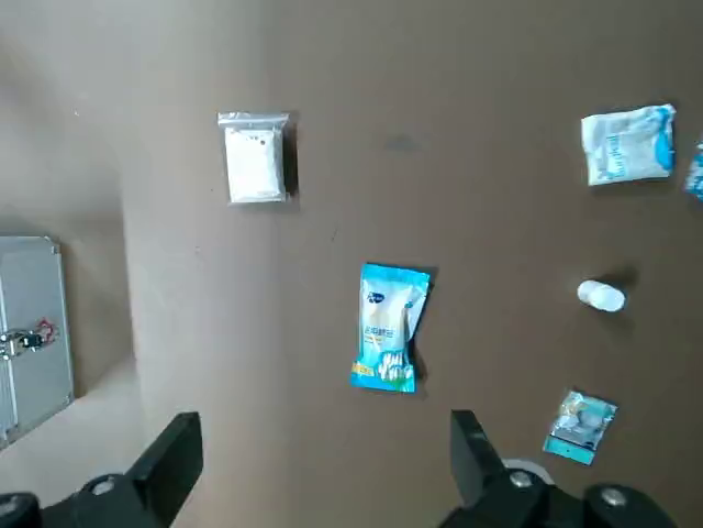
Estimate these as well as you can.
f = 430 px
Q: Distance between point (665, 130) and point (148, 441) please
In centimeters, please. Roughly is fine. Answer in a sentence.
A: They're about 85 centimetres apart.
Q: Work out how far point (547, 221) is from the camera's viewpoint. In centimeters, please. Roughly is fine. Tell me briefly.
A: 58 centimetres or so.
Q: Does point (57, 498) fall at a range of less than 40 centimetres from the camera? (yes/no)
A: No.
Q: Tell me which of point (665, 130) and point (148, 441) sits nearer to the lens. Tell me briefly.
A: Point (665, 130), it seems.
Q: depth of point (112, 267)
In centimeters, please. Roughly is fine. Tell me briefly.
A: Approximately 60 centimetres.
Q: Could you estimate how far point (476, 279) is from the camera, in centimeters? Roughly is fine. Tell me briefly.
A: Roughly 59 centimetres.
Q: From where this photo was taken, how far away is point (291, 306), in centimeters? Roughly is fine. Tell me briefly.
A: Approximately 61 centimetres.
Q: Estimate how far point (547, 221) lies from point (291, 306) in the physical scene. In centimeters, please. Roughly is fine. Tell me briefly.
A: Straight line: 37 centimetres.
